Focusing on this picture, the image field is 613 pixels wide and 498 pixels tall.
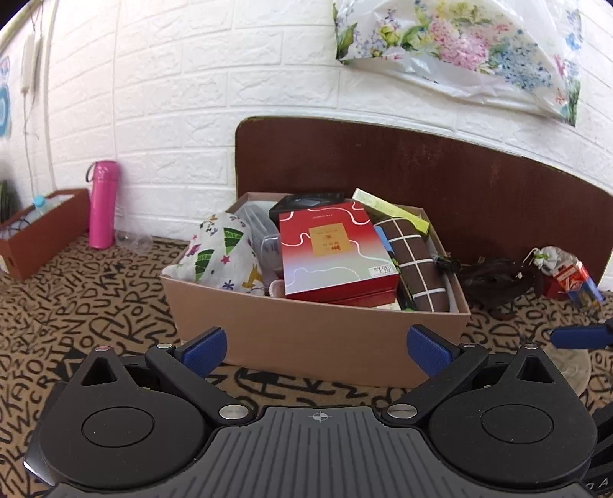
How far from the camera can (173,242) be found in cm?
54.8

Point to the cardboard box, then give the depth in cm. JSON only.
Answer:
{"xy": [318, 337], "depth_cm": 25.8}

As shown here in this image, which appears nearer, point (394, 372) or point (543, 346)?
point (394, 372)

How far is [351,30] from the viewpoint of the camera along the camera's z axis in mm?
311

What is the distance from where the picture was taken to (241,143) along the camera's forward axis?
0.46m

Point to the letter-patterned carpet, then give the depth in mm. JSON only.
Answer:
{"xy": [96, 307], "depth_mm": 357}

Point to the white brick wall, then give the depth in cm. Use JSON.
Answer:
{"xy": [172, 96], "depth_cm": 43.4}

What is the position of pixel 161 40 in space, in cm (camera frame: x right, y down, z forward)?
(-30.1, -42.2, 37.0)

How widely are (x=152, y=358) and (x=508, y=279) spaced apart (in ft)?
1.67

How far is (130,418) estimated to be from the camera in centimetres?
4.9

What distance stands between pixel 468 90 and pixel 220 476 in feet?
1.67

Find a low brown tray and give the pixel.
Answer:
(42,234)

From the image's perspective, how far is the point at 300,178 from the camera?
0.48 m

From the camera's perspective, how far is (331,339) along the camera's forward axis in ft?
0.84

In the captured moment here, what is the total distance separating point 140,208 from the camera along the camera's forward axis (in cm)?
56.2

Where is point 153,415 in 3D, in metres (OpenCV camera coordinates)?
(-0.039, 0.038, 0.053)

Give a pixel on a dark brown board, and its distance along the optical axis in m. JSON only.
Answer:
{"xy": [441, 165], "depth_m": 0.426}

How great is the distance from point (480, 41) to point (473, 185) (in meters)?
0.25

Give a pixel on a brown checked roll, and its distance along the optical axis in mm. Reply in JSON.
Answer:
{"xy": [418, 264], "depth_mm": 305}

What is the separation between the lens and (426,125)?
418mm

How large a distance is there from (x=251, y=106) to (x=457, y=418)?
20.04 inches

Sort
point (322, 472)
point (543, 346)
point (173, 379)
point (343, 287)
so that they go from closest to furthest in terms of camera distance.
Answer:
point (322, 472)
point (173, 379)
point (343, 287)
point (543, 346)

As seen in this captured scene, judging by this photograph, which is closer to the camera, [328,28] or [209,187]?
[328,28]
